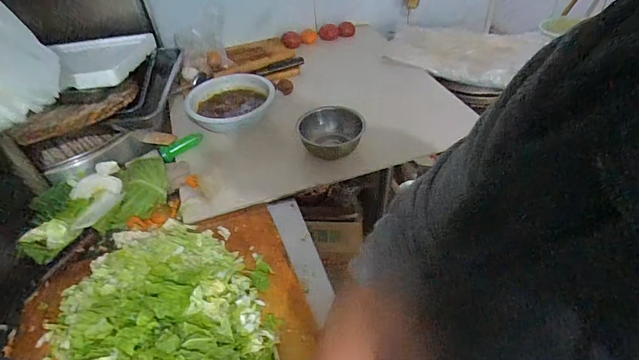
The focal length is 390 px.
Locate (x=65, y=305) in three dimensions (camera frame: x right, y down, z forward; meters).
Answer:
(-0.452, 0.222, 0.684)

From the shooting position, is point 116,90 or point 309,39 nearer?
point 116,90

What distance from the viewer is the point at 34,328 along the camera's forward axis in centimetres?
67.9

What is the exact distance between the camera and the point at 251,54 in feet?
4.69

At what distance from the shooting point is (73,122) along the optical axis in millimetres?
848

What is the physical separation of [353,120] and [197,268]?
563mm

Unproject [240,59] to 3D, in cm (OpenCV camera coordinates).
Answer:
(-28.8, -43.9, 140.1)

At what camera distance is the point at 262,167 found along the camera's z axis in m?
1.15

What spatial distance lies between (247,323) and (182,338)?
0.11 metres

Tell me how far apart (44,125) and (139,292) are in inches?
19.53

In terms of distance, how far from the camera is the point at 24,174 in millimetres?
836

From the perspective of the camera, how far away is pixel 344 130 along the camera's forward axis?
1038mm

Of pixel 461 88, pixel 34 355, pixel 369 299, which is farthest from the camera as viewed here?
pixel 461 88

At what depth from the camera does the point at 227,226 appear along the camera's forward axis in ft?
2.67

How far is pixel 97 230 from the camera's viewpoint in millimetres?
817

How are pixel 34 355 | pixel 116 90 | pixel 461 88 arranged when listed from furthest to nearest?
pixel 461 88
pixel 116 90
pixel 34 355

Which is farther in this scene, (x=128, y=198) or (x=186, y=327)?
(x=128, y=198)

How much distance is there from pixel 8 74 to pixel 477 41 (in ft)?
4.32

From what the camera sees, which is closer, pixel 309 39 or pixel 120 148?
pixel 120 148

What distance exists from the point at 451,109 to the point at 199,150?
806 mm

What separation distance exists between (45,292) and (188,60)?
2.860 ft

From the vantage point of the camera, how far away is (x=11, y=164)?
2.671 feet

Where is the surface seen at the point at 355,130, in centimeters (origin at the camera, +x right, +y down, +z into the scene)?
(9.7, -13.4, 103.7)
